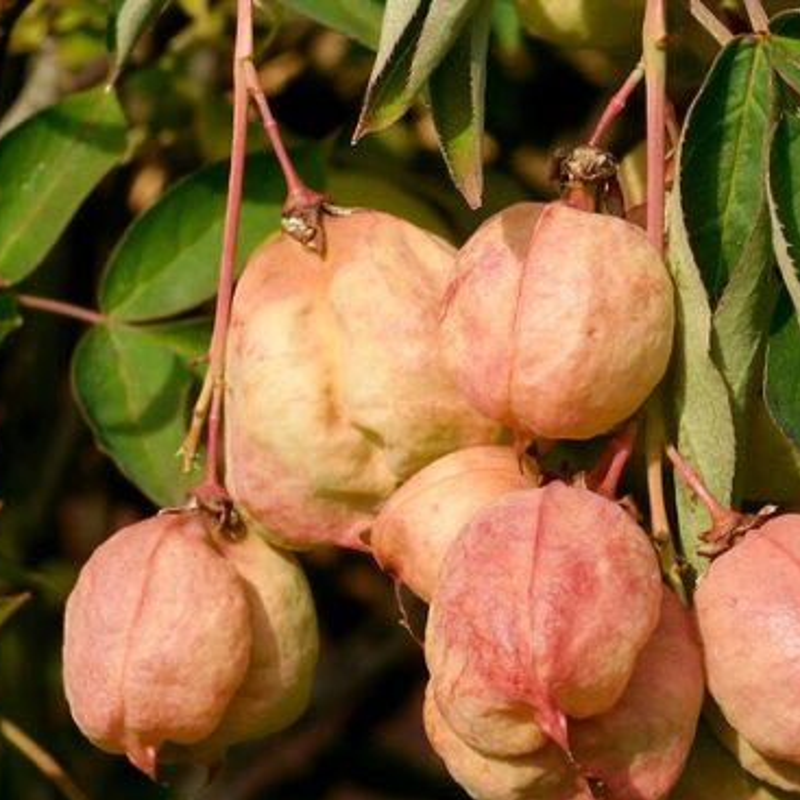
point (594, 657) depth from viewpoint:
294 mm
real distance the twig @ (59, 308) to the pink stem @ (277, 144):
59 mm
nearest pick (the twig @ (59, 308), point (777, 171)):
point (777, 171)
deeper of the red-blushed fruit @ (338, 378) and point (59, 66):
point (59, 66)
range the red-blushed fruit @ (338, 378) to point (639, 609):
45 mm
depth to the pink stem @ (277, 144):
339 mm
